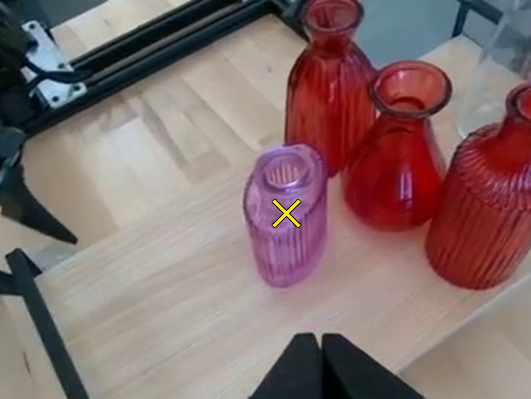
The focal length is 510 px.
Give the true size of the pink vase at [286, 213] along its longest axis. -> 3.5 inches
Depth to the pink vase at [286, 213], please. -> 11.1 inches
